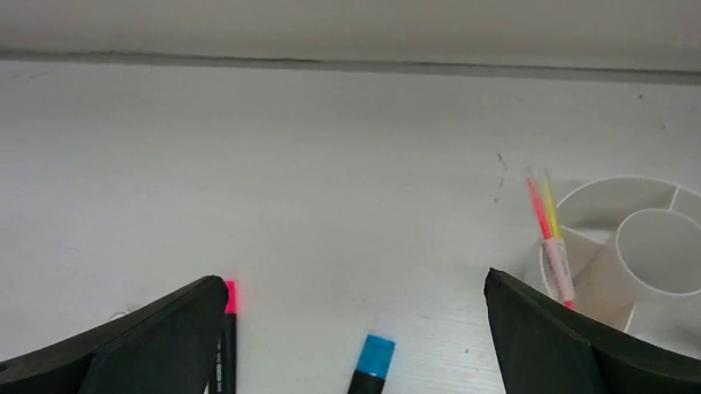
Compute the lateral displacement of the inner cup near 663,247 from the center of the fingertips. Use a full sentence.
Centering the tool tip on the inner cup near 663,247 calls for a sideways translation of 21.5 cm to the right.
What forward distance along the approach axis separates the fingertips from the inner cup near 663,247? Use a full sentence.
To be level with the inner cup near 663,247, the gripper must still advance 11.2 cm.
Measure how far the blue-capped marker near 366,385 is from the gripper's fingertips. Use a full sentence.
The gap between the jaw tips and the blue-capped marker near 366,385 is about 25.0 cm.
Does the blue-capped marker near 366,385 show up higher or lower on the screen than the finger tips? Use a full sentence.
The blue-capped marker near 366,385 is lower in the photo.
